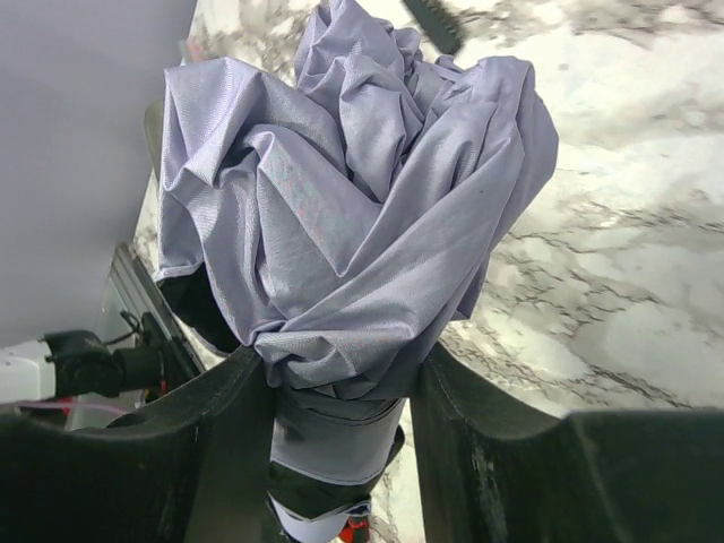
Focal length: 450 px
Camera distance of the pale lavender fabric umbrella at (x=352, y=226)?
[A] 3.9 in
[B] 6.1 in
[A] 3.9 in
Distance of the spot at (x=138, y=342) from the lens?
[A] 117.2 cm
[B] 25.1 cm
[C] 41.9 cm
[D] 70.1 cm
[D] 70.1 cm
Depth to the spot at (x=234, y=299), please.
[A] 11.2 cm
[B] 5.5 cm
[A] 11.2 cm
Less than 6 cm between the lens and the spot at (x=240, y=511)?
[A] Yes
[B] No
[B] No
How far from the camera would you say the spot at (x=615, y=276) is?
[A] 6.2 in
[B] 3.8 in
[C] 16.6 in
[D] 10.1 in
[D] 10.1 in
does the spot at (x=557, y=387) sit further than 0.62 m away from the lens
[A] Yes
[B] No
[B] No
